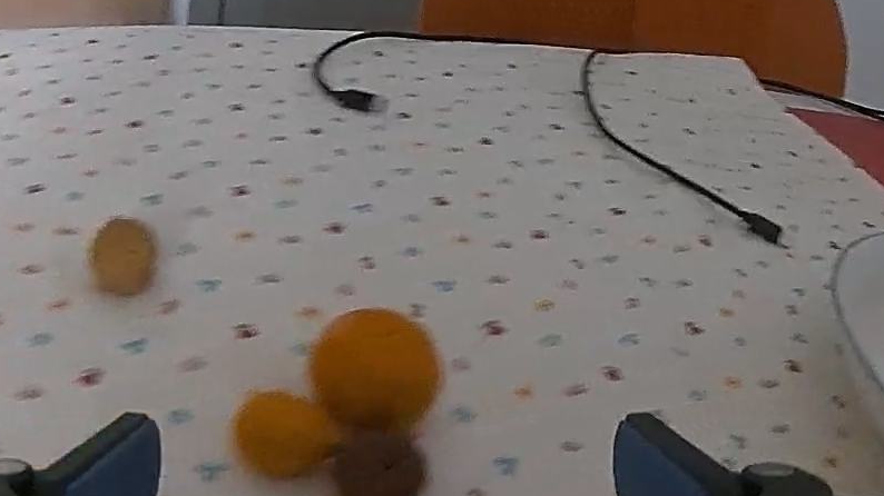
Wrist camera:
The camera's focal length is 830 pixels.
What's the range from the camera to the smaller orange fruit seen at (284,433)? In camera coordinates, the smaller orange fruit seen at (284,433) has a depth of 21.5 centimetres.
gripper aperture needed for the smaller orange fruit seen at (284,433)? The estimated width of the smaller orange fruit seen at (284,433) is 2.8 centimetres.
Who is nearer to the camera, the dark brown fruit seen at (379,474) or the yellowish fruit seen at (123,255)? Looking at the dark brown fruit seen at (379,474) and the yellowish fruit seen at (123,255), the camera sits closer to the dark brown fruit.
